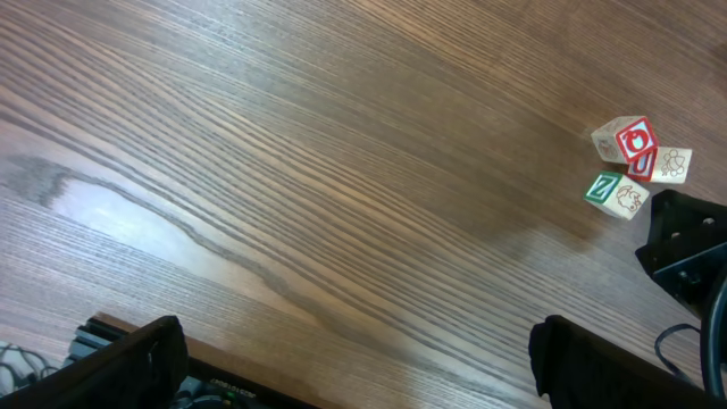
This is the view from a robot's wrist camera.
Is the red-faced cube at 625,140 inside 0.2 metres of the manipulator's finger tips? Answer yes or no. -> no
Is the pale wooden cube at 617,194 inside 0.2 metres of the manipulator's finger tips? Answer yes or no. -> no
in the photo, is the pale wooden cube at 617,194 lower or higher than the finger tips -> higher
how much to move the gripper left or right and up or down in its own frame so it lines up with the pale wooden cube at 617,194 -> right 0.214 metres, then down 0.056 metres
